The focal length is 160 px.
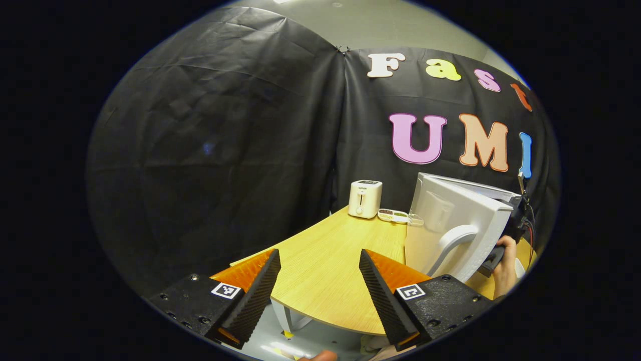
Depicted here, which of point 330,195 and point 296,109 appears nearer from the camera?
point 296,109

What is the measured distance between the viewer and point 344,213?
2.101ft

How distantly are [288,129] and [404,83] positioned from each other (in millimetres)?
736

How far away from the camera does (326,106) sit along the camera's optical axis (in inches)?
30.26

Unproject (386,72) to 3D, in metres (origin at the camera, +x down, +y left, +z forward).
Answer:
(-0.782, -0.412, 0.704)

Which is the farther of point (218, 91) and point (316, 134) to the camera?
point (316, 134)

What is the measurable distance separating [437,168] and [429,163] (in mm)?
52

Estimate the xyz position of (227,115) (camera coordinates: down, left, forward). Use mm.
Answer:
(-232, 277, 377)

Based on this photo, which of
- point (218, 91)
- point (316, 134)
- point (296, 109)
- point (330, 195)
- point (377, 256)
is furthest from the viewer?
point (330, 195)

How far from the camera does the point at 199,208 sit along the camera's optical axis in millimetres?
356

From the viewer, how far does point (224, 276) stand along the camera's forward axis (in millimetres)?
77

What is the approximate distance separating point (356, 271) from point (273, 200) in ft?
1.324

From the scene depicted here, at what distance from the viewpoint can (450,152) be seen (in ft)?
1.864

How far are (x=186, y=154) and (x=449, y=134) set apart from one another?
103.3 cm

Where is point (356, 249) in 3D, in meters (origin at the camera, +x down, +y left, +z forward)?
(0.190, -0.093, 0.366)

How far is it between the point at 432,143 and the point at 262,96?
781 millimetres

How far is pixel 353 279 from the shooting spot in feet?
0.829

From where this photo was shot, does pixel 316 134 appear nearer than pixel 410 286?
No

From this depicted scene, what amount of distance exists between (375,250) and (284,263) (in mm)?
232

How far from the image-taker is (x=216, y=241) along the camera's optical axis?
39.9cm

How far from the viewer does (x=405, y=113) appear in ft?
2.260

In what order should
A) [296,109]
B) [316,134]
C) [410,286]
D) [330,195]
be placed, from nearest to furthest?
[410,286], [296,109], [316,134], [330,195]

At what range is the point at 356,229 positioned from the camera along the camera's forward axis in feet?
1.632
